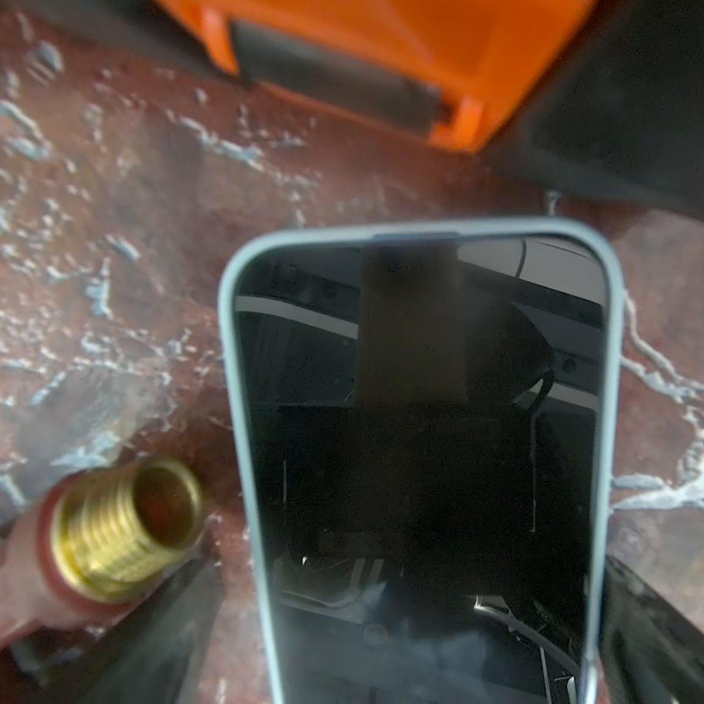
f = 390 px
Looking at the image, is the brown tap fitting situated on the gripper's left or right?
Left.
